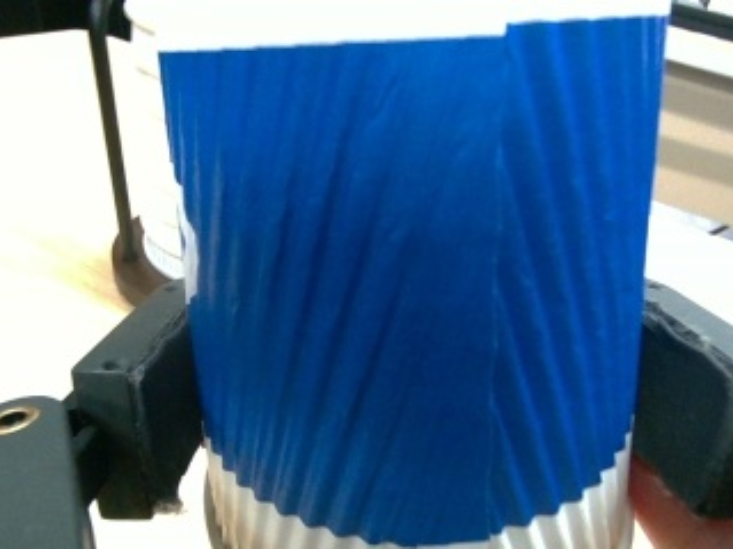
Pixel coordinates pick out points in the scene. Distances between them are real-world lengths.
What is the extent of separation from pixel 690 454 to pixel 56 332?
227 mm

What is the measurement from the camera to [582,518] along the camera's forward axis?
0.061 meters

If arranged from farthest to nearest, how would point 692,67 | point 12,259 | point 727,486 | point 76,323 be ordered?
point 692,67, point 12,259, point 76,323, point 727,486

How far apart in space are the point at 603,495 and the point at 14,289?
0.827 ft

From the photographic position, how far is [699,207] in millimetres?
1402

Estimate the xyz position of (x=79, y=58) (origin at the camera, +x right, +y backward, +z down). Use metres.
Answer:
(-0.280, -0.481, -0.211)

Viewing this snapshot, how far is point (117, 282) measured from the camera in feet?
0.773

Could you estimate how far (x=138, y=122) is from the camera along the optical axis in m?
0.390

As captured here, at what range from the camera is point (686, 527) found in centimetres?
6.9

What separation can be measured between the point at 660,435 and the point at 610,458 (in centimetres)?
1.6

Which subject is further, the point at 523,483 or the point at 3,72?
the point at 3,72

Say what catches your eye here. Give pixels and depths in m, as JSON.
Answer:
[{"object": "cup", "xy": [408, 275], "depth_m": 0.044}]

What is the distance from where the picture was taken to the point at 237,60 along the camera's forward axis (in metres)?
0.041

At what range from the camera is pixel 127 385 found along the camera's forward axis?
0.058 metres

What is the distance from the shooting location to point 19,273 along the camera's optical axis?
0.234 meters

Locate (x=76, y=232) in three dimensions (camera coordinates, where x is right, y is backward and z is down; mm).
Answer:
(-157, -268, -23)

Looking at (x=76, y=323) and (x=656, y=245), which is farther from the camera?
(x=656, y=245)

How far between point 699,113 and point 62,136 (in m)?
1.471
